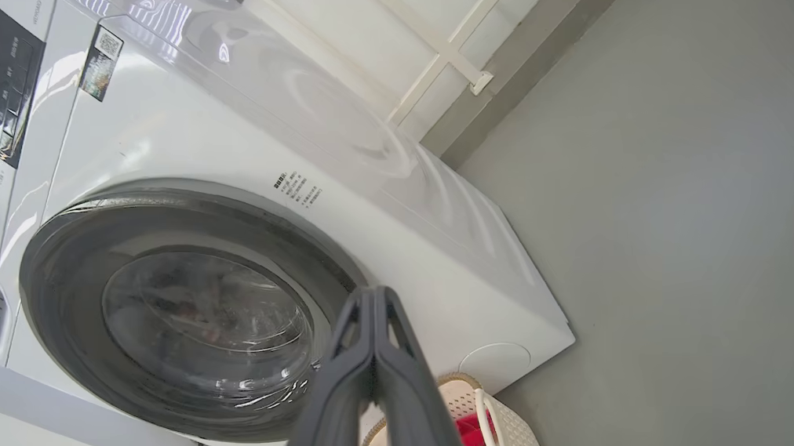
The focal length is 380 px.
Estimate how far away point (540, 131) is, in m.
1.042
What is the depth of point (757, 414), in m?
0.385
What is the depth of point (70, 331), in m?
0.490
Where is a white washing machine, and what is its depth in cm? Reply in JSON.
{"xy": [184, 190], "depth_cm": 41.0}
